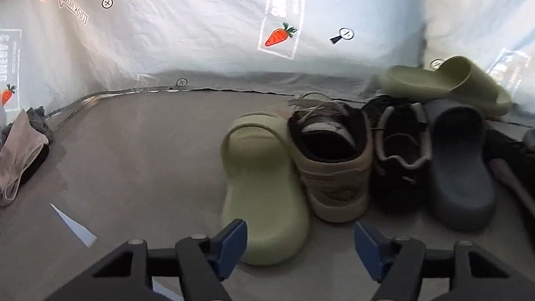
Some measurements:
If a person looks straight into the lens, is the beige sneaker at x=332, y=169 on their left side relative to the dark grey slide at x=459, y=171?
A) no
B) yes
A) no
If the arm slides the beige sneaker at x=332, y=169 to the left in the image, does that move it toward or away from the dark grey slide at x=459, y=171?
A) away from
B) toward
A) away from
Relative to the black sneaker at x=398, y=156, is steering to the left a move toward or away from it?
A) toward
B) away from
B) away from
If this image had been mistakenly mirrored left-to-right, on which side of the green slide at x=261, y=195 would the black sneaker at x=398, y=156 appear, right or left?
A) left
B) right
A) left
